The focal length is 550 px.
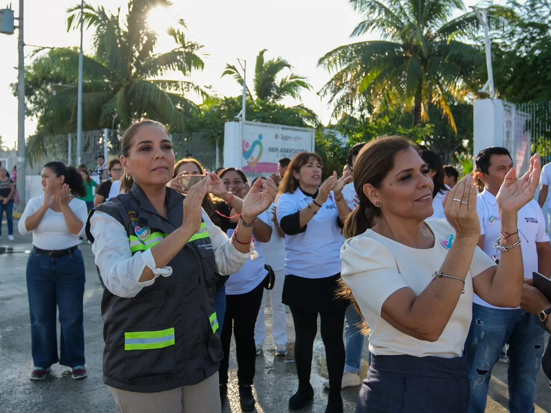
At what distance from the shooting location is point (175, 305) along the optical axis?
2.50m

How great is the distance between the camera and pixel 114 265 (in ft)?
7.77

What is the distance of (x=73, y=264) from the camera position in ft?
16.3

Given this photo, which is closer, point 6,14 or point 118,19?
point 6,14

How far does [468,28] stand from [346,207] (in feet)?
60.6

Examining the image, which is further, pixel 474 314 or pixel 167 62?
pixel 167 62

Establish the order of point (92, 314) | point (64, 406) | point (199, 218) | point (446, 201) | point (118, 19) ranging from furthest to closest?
point (118, 19), point (92, 314), point (64, 406), point (199, 218), point (446, 201)

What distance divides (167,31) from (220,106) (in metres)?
6.51

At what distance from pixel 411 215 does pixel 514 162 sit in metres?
10.2

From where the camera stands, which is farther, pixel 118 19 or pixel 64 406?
pixel 118 19

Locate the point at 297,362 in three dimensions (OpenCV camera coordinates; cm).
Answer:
(17, 123, 432)

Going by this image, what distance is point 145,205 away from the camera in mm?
2633

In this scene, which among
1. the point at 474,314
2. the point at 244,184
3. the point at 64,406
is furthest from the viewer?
the point at 244,184

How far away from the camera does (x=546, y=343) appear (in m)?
5.64

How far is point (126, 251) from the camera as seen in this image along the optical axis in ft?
8.11

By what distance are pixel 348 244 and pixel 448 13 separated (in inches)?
799

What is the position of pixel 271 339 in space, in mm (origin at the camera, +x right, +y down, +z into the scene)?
(-43, 1472, 6031)

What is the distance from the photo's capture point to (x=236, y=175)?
514 cm

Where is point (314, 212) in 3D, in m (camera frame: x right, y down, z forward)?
(0.30, 0.05, 4.21)

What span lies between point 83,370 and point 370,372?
350 cm

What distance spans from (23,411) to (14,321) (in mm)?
2604

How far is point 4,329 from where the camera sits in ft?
20.4

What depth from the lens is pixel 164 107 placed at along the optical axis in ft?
78.4
